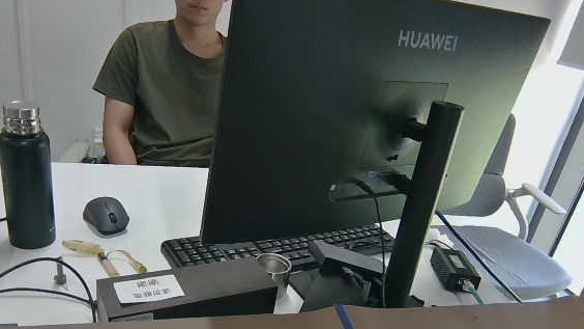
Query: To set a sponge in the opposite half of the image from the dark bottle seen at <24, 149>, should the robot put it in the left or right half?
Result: Right
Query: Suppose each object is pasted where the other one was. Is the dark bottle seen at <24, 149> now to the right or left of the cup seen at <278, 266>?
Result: Right
